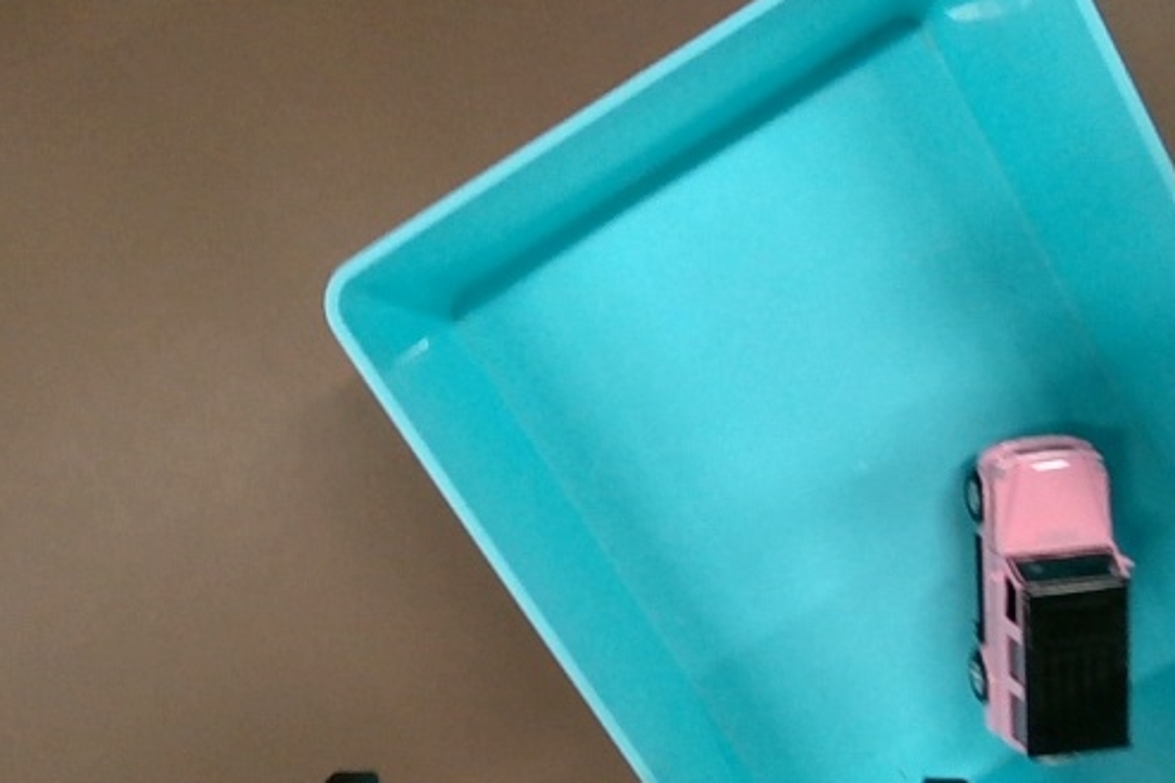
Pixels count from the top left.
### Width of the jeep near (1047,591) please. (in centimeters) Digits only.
5.5

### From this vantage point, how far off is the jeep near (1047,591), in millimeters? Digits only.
325

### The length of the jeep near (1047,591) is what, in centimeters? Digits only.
12.1

